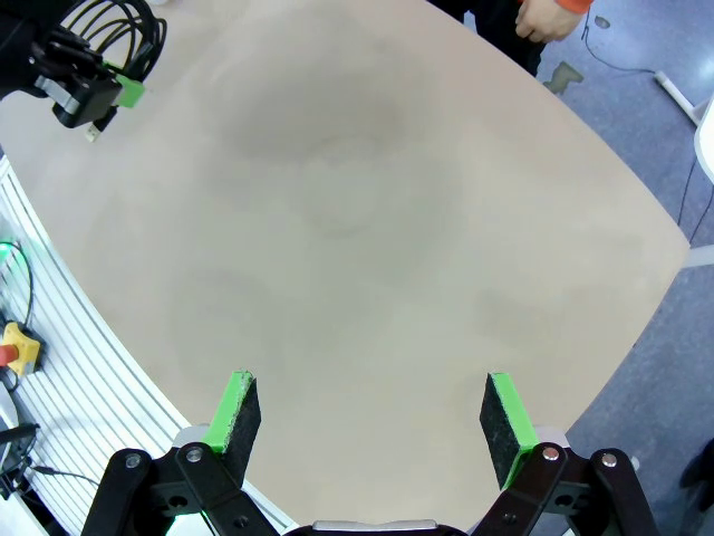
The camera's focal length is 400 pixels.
### I'm trying to figure out if the surface at <380, 424> or the surface at <639, 419> is closer to the camera. Which? Format: JSON
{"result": "surface at <380, 424>"}

### Estimate depth: the surface at <452, 357>. (in centimeters) Format: JSON
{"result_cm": 42.0}

### Straight-line distance, the surface at <639, 419> to the surface at <452, 357> (centimeters)? Format: JSON
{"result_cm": 136.4}

### What distance is there between the surface at <269, 212> and the surface at <380, 424> (centimeters)? Format: JSON
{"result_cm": 26.6}

